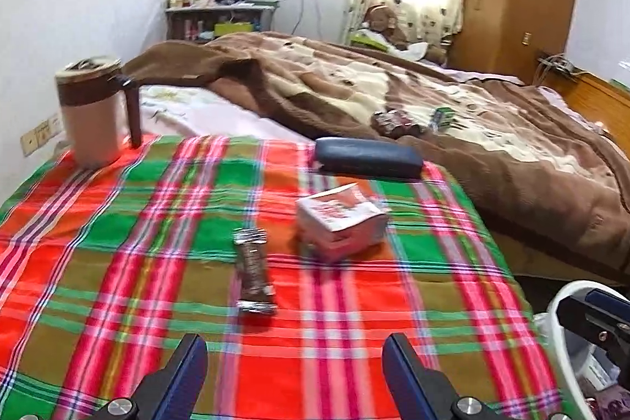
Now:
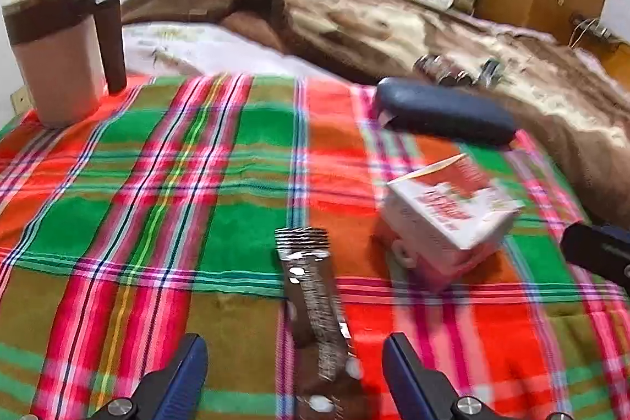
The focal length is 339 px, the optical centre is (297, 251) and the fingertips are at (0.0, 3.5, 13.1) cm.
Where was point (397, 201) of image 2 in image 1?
[300, 210]
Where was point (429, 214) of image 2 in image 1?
[317, 215]
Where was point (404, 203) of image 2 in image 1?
[304, 211]
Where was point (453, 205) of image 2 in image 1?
[337, 211]
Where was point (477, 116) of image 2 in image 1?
[390, 158]
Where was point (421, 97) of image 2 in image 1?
[348, 149]
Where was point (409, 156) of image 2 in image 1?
[329, 189]
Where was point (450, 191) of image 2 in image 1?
[338, 204]
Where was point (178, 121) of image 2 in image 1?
[178, 169]
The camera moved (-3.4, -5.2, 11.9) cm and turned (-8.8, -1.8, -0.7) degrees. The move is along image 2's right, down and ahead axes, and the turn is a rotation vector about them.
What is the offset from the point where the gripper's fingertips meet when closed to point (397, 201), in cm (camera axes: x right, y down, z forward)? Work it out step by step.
Match in image 1: (300, 210)
Lens distortion: small
Without the rotation = (300, 210) rotated by (8.8, 1.8, 0.7) degrees = (312, 156)
Shift in x = 312 - 397 = -85 px
Pixels from centre = 312 - 297 = 15 px
Depth = (focal length * move right - pixels from centre * move ahead) / shift = (339 * (-3.4) - 15 * 11.9) / (-85) = (-1152.6 - 178.5) / (-85) = -1331.1 / (-85) = 15.7 cm
Right of the camera: about 4.8 cm
Down from the camera: about -2.4 cm
From the fingertips = (right, down, depth) - fingertips = (4.8, -2.4, 15.7) - (0.0, 3.5, 13.1) = (4.8, -5.9, 2.6) cm
Between the fingers? no
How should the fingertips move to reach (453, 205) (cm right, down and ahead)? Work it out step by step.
Match in image 1: (337, 211)
Lens distortion: too large to triangulate
Depth by eye: about 15.1 cm
Right of the camera: about 7.5 cm
Down from the camera: about -2.2 cm
From the fingertips = (right, down, depth) - fingertips = (7.5, -2.2, 15.1) - (0.0, 3.5, 13.1) = (7.5, -5.7, 2.0) cm
Between the fingers? no
